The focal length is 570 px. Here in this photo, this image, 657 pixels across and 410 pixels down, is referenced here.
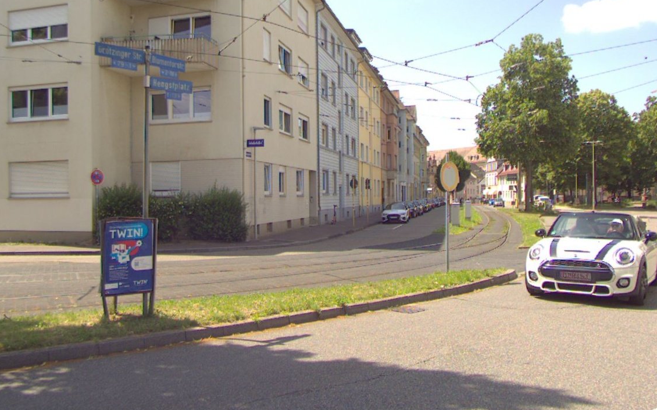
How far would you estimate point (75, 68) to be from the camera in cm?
2143

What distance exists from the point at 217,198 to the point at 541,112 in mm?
41916

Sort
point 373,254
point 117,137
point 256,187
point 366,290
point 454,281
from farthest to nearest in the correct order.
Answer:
point 256,187 > point 117,137 > point 373,254 > point 454,281 > point 366,290

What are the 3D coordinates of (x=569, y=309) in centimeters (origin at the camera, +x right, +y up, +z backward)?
(338, -142, -853)

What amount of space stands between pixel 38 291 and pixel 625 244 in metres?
10.2

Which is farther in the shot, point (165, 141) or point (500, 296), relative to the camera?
point (165, 141)

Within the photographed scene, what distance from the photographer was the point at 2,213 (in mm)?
22365

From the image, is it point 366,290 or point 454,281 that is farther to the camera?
point 454,281

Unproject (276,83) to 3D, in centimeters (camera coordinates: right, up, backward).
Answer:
(-262, 582, -2825)

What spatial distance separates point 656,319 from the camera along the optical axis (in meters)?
7.74

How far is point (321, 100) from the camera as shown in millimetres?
37522

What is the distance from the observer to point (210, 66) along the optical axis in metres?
23.2

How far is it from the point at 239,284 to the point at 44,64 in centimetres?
1582

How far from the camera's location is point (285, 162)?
29.6 m

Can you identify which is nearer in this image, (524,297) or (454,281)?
(524,297)

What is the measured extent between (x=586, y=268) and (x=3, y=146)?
21773mm

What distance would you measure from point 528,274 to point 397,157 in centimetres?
7127

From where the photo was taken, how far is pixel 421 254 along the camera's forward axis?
17.0 m

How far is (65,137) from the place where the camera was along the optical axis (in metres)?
21.7

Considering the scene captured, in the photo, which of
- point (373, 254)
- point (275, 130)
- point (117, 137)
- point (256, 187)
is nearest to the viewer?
point (373, 254)

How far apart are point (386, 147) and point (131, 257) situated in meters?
62.6

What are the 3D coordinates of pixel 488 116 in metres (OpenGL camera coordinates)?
(16.40, 8.91, -61.32)

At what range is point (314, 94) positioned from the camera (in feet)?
116
